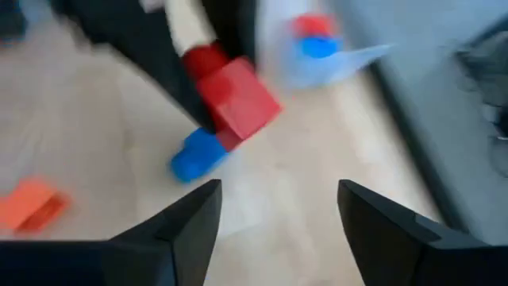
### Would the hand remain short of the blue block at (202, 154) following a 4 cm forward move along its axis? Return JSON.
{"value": true}

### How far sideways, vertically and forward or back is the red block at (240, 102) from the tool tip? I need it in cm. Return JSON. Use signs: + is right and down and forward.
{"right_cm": -1.8, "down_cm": -2.9, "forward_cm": 3.9}

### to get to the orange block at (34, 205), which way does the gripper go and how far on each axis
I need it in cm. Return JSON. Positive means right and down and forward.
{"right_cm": -15.4, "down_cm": 4.0, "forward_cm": 4.5}

